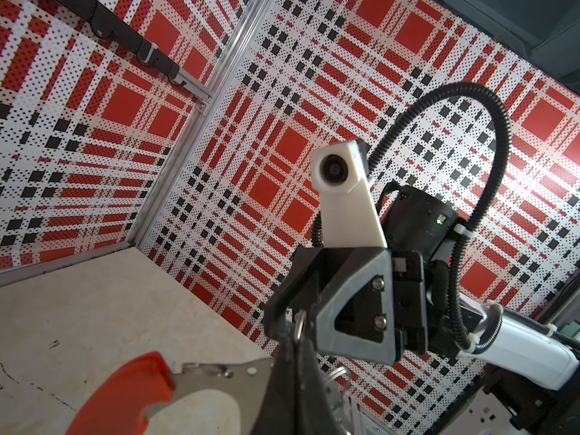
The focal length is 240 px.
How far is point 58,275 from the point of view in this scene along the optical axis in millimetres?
507

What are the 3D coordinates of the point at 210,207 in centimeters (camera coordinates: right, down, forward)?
(-23.4, -2.7, 72.8)

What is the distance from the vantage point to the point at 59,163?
463mm

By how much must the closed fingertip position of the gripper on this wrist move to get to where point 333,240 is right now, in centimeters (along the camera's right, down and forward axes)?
(3.3, -3.4, 9.7)

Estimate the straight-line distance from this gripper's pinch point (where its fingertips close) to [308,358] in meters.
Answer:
0.017

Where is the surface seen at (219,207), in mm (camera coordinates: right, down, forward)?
(-205, -28, 723)

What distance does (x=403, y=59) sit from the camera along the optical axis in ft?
1.961

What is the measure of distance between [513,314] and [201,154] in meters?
0.727

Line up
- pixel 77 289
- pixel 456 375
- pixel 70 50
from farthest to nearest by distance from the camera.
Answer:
pixel 456 375 → pixel 77 289 → pixel 70 50

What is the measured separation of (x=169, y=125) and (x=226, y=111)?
0.153 metres

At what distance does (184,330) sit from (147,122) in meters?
0.454

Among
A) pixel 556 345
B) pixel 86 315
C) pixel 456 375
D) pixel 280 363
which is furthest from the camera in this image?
pixel 456 375

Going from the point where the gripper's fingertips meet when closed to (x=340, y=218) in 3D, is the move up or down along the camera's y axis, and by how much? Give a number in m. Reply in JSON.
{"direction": "up", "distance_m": 0.050}

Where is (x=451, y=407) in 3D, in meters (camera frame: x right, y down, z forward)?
(0.448, 0.495, 0.676)

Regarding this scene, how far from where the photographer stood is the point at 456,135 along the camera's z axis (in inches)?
23.52

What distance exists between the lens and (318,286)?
0.172 metres

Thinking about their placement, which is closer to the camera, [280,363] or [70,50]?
[280,363]

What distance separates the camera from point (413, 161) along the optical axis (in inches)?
24.45

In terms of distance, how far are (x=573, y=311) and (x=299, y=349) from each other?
2.821 feet

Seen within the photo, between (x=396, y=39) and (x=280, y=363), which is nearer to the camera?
(x=280, y=363)

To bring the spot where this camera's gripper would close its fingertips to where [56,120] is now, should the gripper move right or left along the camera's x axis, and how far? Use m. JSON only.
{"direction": "left", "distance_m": 0.388}

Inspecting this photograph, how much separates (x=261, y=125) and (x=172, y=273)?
0.505m

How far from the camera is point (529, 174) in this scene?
58.2 cm

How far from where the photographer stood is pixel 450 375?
2.183 ft

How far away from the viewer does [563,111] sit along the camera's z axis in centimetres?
55.6

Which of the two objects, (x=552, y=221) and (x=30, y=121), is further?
(x=552, y=221)

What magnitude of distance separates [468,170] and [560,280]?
0.345 metres
